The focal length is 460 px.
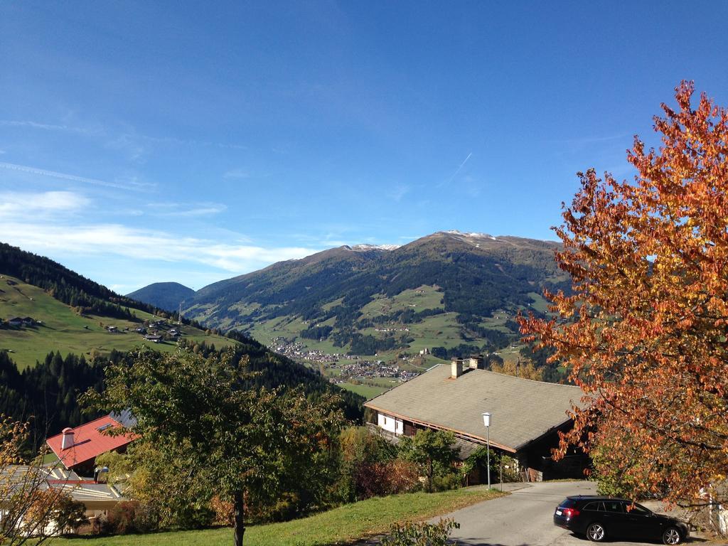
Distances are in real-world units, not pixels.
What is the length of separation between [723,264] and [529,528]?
47.7 ft

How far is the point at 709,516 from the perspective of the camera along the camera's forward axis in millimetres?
17469

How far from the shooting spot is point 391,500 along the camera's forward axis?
968 inches

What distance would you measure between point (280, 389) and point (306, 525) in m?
8.82

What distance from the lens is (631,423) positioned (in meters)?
9.38

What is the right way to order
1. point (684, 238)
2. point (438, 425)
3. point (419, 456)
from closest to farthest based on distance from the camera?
1. point (684, 238)
2. point (419, 456)
3. point (438, 425)

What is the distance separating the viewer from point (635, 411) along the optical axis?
30.9ft

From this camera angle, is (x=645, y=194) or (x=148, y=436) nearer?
(x=645, y=194)

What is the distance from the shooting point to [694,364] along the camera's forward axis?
8.44 meters

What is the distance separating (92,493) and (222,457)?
30.2 m

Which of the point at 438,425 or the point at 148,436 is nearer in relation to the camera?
the point at 148,436

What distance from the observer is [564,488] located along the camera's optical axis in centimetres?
2638

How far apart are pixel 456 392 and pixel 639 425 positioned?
112ft

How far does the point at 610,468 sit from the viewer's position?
11.6m

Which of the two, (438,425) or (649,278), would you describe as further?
(438,425)

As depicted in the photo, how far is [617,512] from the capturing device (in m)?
16.8

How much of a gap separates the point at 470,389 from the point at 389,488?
16.0 meters

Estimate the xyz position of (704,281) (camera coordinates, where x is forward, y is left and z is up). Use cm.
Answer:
(803, -598, -16)

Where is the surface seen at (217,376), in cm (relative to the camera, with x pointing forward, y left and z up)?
(1569, 503, -355)

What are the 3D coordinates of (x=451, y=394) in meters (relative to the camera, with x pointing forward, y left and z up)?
(42.47, -8.08, -11.31)

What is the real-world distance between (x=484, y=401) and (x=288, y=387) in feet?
83.8

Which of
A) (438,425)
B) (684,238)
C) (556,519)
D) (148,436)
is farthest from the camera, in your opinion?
(438,425)

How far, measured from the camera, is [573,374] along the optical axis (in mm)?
9820
